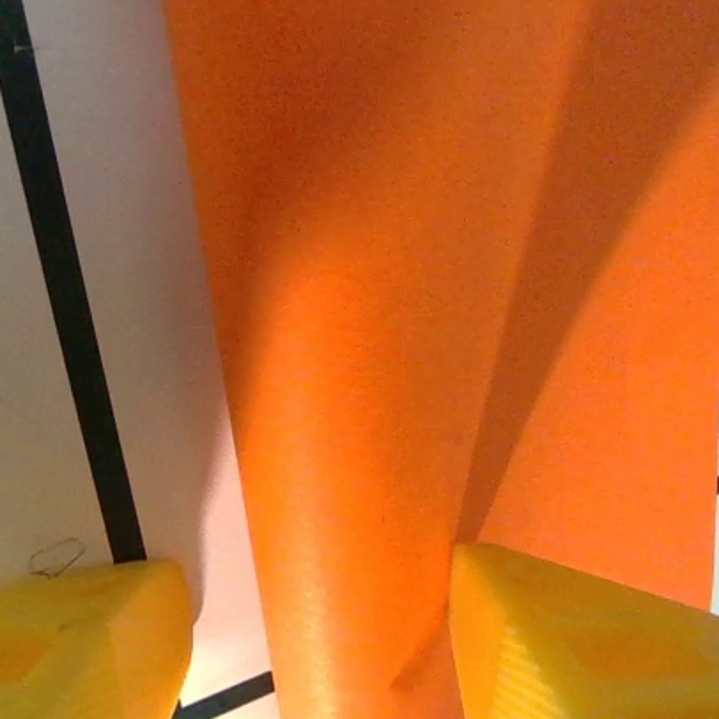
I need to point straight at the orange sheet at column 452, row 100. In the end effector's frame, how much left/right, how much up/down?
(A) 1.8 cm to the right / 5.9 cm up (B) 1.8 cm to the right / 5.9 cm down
(A) 1.8 cm to the right / 5.9 cm up
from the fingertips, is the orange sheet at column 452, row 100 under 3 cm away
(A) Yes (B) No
(B) No
